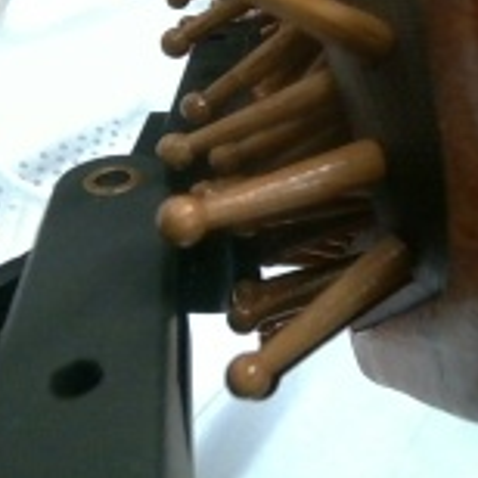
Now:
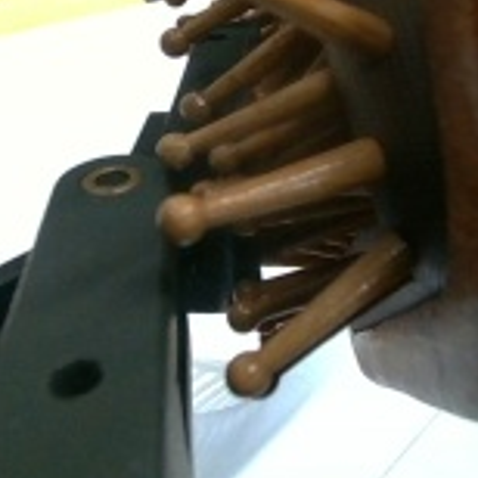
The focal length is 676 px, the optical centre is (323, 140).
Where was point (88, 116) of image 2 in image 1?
out of view
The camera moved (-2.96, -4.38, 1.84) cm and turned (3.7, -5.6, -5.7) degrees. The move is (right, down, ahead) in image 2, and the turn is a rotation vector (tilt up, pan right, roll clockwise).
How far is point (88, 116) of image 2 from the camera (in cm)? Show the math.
In image 1: out of view, so can't triangulate
Depth ≈ 35.9 cm
